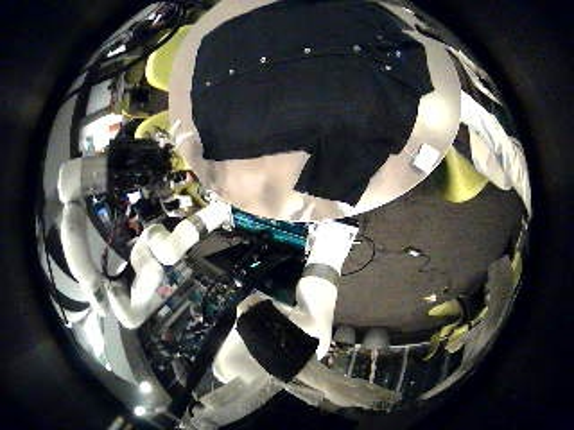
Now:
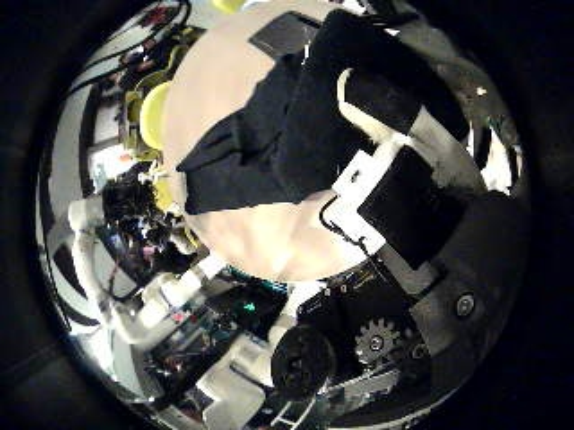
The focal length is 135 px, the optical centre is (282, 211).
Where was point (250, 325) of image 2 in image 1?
[261, 284]
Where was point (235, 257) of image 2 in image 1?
[252, 194]
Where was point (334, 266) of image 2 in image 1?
[386, 191]
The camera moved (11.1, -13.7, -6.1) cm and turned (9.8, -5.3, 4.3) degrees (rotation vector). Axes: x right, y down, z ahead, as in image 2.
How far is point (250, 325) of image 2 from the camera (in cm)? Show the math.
Match in image 1: (261, 284)
Lens distortion: too large to triangulate
Depth by eye ≈ 40.7 cm
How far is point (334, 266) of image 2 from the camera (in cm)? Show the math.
Match in image 1: (386, 191)
Lens distortion: too large to triangulate
Depth by eye ≈ 26.9 cm
